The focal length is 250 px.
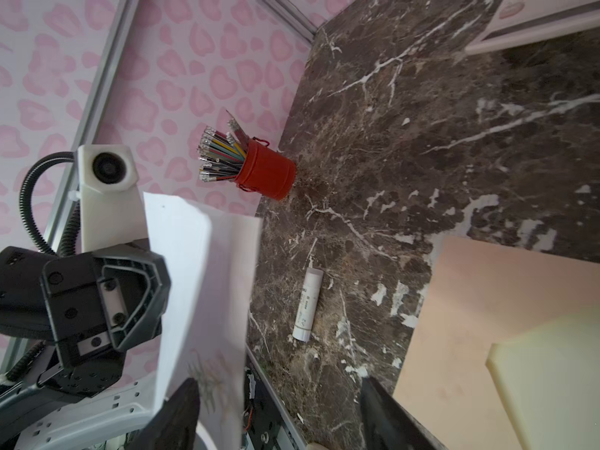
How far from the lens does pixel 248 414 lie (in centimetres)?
40.9

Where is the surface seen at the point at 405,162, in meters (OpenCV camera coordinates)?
(0.130, -0.072, 0.328)

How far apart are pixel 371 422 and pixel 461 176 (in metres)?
0.258

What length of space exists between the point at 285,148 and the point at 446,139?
0.380m

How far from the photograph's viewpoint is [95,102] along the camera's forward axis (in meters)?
0.476

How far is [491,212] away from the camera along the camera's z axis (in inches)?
9.51

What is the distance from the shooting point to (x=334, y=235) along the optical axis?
15.45 inches

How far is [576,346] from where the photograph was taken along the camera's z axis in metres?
0.182

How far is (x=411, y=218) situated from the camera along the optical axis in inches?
11.83

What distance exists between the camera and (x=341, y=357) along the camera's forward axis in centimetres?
32.0

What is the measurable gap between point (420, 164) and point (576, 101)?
0.400ft

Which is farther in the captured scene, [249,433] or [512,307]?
[249,433]

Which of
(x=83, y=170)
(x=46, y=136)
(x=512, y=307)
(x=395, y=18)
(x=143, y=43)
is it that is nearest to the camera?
(x=83, y=170)

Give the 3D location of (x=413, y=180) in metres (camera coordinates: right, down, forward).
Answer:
(0.132, -0.049, 0.312)

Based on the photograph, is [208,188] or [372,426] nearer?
[372,426]

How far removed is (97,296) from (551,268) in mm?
322

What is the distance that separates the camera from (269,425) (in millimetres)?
372
